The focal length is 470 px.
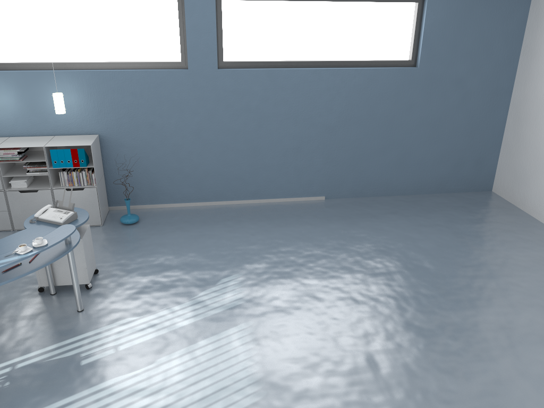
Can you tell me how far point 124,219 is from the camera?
255 inches

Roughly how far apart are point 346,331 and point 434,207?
345 cm

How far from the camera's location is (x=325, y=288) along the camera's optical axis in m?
5.10

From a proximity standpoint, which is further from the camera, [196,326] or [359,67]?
[359,67]

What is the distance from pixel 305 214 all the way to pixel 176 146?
211cm

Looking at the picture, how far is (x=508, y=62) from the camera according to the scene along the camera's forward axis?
7028 millimetres

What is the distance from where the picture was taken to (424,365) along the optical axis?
13.2 feet

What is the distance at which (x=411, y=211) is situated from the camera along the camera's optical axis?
7.05 m

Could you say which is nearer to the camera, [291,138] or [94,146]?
[94,146]

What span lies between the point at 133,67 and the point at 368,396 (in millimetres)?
5016

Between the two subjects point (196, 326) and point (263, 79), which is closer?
point (196, 326)

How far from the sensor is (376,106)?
6.98m

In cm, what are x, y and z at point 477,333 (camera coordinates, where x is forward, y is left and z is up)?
(443, -194, -122)

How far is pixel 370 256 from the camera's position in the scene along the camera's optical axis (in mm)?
5766

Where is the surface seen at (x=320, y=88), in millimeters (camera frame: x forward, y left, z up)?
(6751, -697, 1648)

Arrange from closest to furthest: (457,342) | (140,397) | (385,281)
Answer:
(140,397) → (457,342) → (385,281)

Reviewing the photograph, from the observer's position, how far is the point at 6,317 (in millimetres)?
4577

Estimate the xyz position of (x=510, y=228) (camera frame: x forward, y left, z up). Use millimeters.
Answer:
(6540, -3307, -336)

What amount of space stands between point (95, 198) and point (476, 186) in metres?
5.92

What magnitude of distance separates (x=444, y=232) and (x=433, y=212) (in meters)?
0.66

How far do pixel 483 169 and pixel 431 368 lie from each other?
466 cm

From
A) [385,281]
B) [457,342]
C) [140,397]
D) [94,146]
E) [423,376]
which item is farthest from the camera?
[94,146]

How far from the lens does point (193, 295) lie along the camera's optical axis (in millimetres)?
4949
